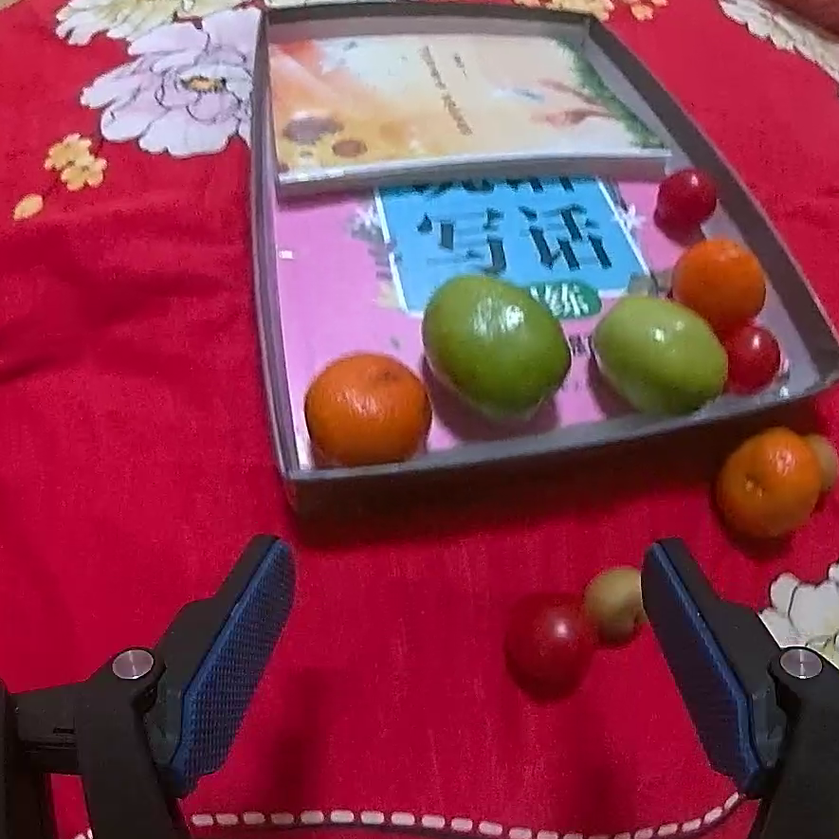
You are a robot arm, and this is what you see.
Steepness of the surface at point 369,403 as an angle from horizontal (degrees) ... 8°
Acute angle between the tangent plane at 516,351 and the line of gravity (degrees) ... 71°
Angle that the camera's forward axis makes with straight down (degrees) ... 25°
